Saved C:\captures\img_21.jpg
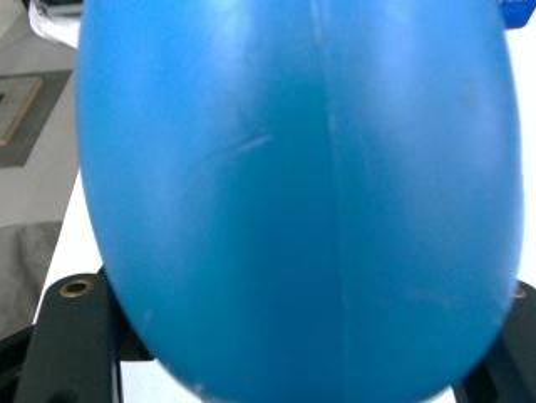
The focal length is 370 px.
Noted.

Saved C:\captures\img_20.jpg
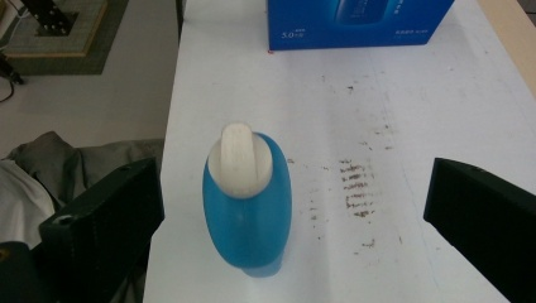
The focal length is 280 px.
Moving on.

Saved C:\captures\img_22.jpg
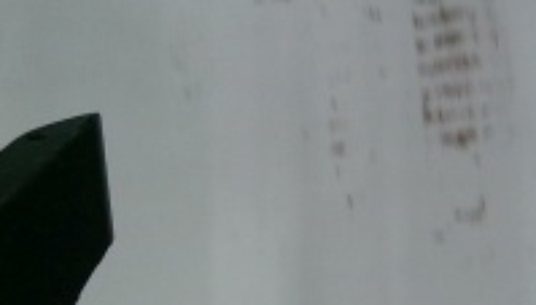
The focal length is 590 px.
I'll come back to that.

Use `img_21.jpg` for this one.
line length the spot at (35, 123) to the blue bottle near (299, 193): 5.3 feet
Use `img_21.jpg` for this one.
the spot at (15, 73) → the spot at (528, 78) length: 6.3 feet
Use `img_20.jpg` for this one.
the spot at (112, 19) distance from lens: 4.8 feet
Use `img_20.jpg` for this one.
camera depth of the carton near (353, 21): 1.3 feet
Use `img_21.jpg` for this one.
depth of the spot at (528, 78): 1.0 feet
